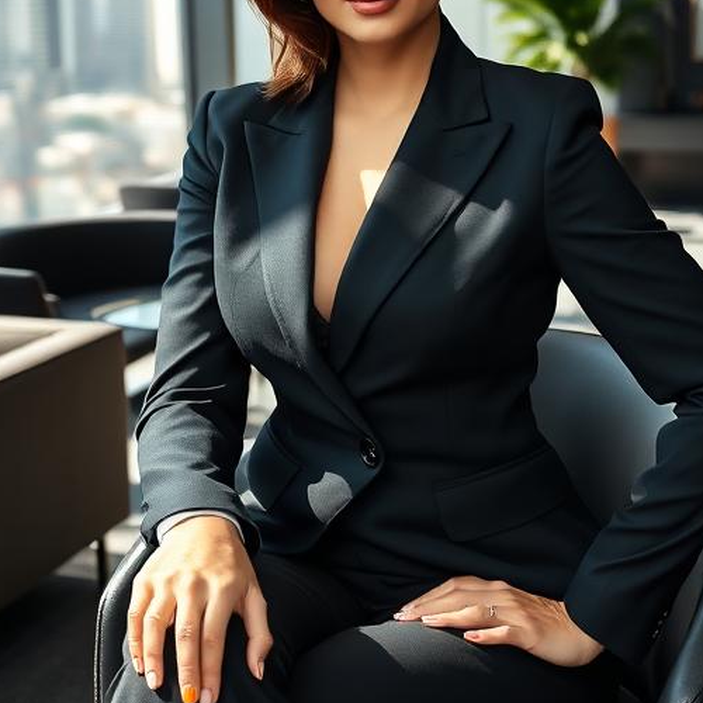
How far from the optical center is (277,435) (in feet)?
5.32

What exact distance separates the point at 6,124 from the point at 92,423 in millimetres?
2678

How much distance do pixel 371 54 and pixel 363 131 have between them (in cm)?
9

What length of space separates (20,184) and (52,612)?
279 cm

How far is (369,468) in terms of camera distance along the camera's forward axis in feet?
4.96

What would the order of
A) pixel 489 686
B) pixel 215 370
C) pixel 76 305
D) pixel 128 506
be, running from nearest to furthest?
pixel 489 686
pixel 215 370
pixel 128 506
pixel 76 305

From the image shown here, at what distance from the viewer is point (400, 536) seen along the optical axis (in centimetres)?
151

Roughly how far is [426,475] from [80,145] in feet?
16.2

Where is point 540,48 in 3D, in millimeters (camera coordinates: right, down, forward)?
(1333, -2130, 9724)

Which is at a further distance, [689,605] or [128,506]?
[128,506]

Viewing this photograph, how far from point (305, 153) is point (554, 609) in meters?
0.57

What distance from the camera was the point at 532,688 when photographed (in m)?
1.41

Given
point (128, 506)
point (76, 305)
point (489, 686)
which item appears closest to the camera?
point (489, 686)

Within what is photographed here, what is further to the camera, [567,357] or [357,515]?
[567,357]

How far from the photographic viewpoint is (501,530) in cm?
151

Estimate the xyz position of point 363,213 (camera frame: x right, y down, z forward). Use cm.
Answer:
(1, -16, 157)

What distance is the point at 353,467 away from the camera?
1518 mm

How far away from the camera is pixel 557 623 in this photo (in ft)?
4.66

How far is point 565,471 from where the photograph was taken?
5.28 feet

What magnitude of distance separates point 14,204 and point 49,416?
9.27 ft

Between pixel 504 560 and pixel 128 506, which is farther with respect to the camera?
pixel 128 506

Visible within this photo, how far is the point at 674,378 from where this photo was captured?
1427mm

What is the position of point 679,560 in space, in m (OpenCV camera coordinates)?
(0.32, 0.21, 1.41)
